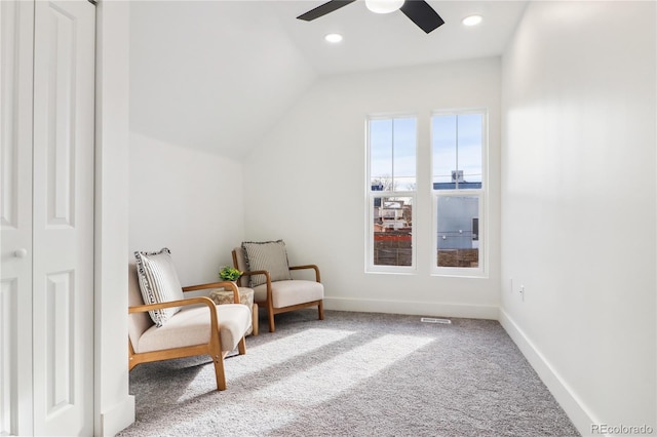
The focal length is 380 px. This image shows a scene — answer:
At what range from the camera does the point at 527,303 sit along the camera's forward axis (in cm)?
299

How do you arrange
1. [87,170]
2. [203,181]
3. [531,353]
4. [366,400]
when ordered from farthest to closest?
1. [203,181]
2. [531,353]
3. [366,400]
4. [87,170]

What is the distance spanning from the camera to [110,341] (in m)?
1.91

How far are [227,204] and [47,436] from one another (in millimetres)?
2997

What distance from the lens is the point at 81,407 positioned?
1798mm

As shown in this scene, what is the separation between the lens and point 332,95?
178 inches

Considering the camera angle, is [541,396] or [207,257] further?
[207,257]

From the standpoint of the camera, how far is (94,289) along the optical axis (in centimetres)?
185

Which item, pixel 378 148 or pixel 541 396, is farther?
pixel 378 148

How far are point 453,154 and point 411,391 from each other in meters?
2.77

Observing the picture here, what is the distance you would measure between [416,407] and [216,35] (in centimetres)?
294

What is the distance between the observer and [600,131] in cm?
174

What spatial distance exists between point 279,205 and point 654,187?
12.4 ft

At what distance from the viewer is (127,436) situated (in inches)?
74.0

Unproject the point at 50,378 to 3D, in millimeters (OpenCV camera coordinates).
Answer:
(-1215, 698, 1656)

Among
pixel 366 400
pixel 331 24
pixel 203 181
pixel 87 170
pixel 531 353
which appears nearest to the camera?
pixel 87 170

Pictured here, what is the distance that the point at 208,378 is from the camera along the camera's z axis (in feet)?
8.38

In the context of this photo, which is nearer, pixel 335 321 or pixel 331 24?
pixel 331 24

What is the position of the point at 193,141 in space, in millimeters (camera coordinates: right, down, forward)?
(-1318, -757, 3697)

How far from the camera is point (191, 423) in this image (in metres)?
2.00

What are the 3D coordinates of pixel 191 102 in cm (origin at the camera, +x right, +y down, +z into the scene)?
(-118, -101, 327)

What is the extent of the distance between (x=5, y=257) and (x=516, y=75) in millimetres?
3734

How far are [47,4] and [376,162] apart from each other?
342 centimetres
